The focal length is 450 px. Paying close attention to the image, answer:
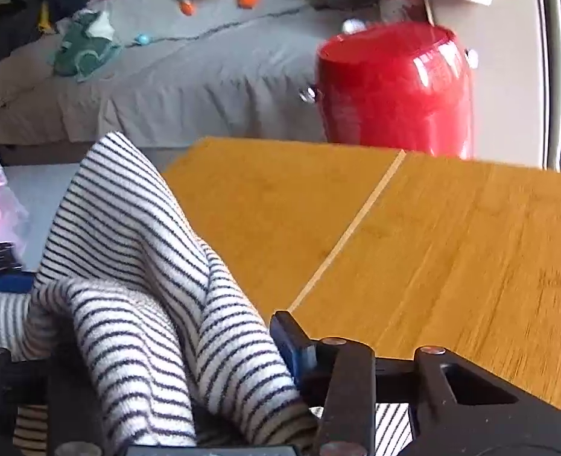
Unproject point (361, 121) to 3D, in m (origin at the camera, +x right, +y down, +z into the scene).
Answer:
(0.122, -0.155, 0.647)

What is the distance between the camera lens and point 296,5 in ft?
4.910

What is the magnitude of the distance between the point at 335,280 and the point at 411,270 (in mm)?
54

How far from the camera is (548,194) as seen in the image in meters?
0.322

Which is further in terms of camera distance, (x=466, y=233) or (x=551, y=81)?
(x=551, y=81)

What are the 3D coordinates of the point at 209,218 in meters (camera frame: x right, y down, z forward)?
(-0.067, -0.009, 0.422)

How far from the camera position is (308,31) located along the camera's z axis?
1195mm

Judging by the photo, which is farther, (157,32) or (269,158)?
(157,32)

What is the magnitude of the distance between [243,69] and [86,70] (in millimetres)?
948

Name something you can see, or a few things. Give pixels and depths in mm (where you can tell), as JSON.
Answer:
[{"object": "grey sofa", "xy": [175, 60], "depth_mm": 1375}, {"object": "shiny red container", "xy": [396, 90], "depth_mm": 600}, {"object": "striped garment", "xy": [145, 289]}]

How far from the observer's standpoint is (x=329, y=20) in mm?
1242

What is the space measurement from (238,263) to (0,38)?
2749 millimetres

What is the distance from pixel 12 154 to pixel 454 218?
2341 millimetres

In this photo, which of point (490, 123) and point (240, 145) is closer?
point (240, 145)

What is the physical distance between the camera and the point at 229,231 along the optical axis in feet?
1.301

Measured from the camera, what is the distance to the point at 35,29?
2.365 meters

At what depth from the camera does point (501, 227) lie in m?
0.309

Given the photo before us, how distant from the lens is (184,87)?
122.4 centimetres
